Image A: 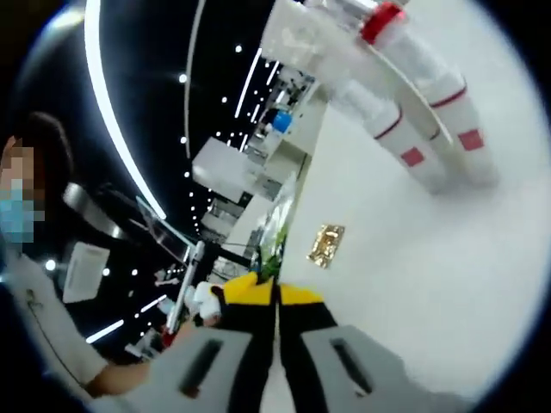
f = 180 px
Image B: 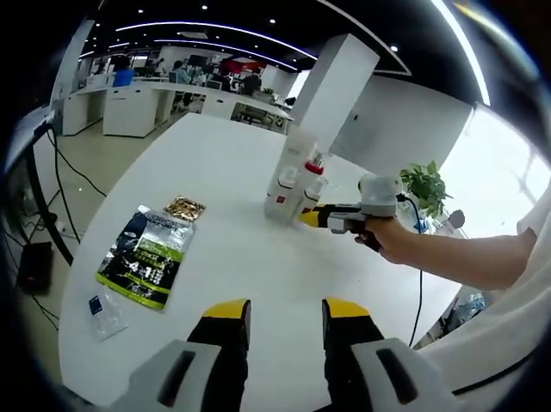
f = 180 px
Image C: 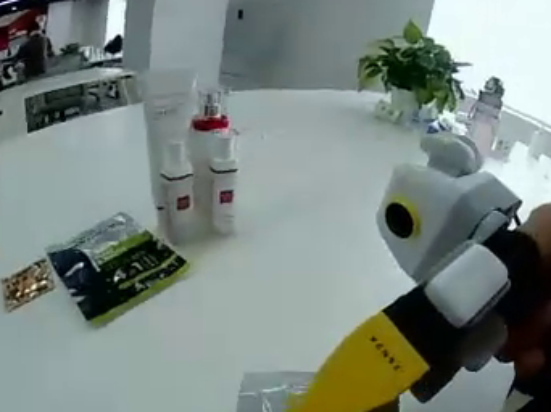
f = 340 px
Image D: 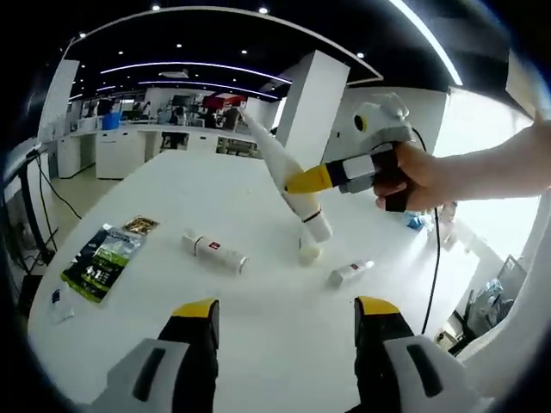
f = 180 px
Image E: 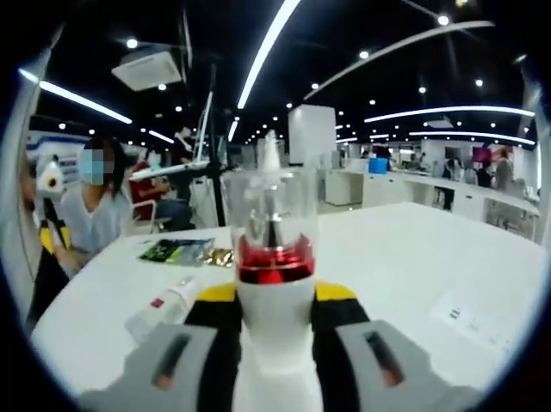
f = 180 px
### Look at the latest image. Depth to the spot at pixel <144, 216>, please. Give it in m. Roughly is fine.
1.42

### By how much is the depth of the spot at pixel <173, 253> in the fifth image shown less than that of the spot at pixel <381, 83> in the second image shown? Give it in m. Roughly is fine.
2.14

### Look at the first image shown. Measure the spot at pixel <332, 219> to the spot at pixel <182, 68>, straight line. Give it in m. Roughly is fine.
3.34

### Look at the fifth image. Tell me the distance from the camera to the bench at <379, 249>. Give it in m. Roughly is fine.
0.32

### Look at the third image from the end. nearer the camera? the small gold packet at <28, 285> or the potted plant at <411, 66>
small gold packet

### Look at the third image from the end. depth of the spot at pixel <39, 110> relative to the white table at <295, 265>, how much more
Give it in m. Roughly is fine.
2.35

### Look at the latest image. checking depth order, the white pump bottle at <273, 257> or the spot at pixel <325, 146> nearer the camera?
white pump bottle at <273, 257>

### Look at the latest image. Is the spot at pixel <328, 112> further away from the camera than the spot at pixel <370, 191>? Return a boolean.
True

